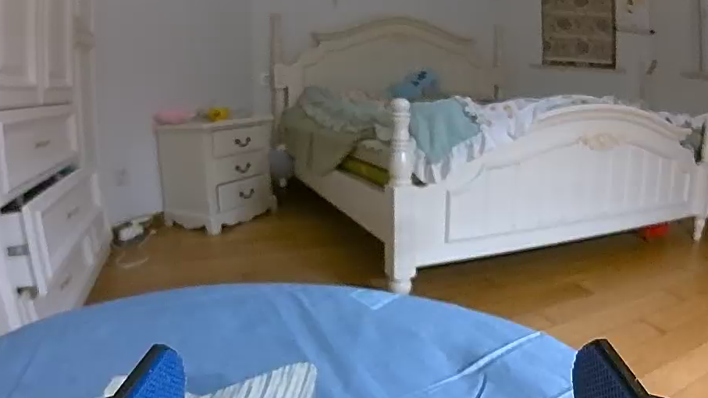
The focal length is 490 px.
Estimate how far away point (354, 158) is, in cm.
208.6
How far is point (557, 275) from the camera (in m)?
1.919
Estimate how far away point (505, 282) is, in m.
1.870
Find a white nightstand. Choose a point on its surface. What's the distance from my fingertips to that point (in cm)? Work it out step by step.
Where the fingertips would meet: pixel (377, 354), depth ≈ 12.9 cm
White nightstand: pixel (215, 166), depth ≈ 255.7 cm
Ahead = object depth - fingertip depth = 255.7 - 12.9 = 242.8 cm
Right of the fingertips ≈ -86.6 cm
Down from the fingertips ≈ -33.5 cm
Straight-line distance = √(ahead² + right² + down²) = √(242.8² + (-86.6)² + (-33.5)²) = 259.9 cm
